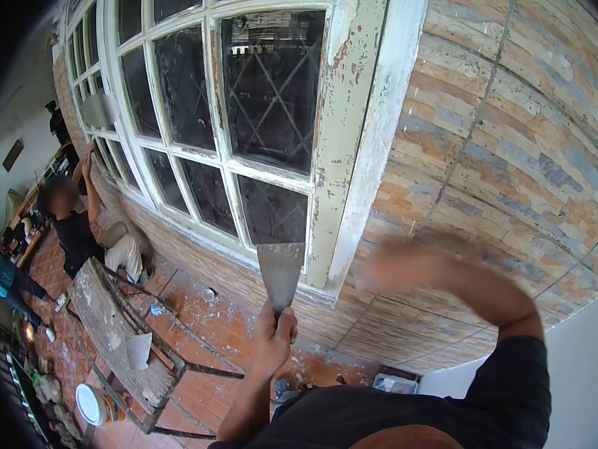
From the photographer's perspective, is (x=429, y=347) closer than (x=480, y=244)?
No

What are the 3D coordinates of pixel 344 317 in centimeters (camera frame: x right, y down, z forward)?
(16.9, 35.7, 81.9)

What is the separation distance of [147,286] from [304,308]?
1.42 metres

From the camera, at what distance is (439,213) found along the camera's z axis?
13.57 inches

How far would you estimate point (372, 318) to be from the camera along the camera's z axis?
28.64 inches

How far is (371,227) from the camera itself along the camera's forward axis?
44.8 centimetres

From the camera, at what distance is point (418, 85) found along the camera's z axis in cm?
23.0

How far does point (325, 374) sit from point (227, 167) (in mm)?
1268

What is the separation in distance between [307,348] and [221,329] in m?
0.59

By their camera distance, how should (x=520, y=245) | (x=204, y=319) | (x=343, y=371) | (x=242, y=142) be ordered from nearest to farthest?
(x=520, y=245)
(x=242, y=142)
(x=343, y=371)
(x=204, y=319)

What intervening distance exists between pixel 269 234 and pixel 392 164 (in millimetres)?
460

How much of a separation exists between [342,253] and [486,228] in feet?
1.18

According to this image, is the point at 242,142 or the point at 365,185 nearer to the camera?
the point at 365,185

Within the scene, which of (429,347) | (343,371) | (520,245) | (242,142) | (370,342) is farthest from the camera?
(343,371)

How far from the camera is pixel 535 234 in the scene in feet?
0.82

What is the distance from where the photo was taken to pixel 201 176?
2.159ft

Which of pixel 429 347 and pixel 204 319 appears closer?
pixel 429 347

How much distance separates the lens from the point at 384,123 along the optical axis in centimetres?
31.0

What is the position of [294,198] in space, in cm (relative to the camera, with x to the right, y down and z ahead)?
(-1.0, -6.1, 54.1)

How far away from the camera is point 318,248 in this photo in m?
0.62

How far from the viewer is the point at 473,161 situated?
25.4 centimetres

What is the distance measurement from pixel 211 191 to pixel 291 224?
0.29 metres

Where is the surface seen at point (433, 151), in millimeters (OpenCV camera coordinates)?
(194, -110, 283)
